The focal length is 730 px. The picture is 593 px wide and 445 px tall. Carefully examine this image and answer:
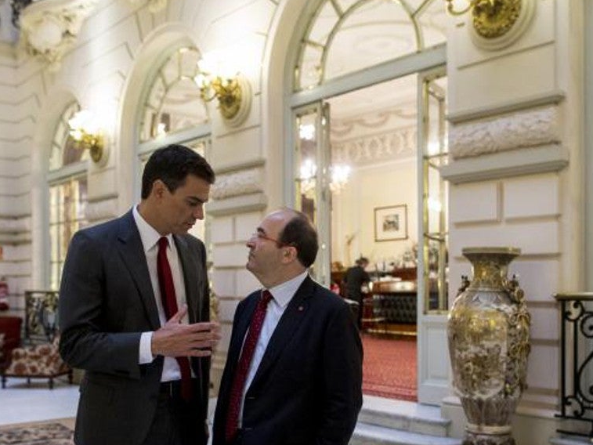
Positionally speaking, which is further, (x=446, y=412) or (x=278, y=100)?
(x=278, y=100)

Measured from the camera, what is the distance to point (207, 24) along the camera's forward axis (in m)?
7.94

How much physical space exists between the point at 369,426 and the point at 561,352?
5.33ft

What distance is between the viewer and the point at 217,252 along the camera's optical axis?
7746mm

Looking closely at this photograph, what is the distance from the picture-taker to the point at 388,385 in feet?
21.6

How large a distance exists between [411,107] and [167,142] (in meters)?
7.76

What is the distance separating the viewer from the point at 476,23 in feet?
16.5

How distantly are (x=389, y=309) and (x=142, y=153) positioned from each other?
498 cm

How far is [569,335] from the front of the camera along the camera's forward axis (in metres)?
4.52

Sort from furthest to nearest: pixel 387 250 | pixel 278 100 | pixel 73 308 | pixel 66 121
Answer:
pixel 387 250 > pixel 66 121 > pixel 278 100 > pixel 73 308

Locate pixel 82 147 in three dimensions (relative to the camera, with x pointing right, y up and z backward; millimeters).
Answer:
(-3130, 1094, -10720)

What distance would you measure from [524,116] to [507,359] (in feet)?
5.15

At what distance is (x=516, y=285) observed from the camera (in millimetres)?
4446

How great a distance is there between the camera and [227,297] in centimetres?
755

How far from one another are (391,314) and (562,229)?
7.64m

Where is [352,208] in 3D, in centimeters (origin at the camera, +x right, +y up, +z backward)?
(130, 31, -1702)

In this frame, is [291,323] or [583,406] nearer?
[291,323]

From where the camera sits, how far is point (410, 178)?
15841 mm

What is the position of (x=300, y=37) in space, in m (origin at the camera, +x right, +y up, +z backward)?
(0.04, 1.79, -7.14)

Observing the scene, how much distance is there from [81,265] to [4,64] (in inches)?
447

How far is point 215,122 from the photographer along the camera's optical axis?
7770mm

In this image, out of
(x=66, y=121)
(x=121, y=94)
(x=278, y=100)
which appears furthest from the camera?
(x=66, y=121)

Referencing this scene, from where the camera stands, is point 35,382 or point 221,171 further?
point 35,382
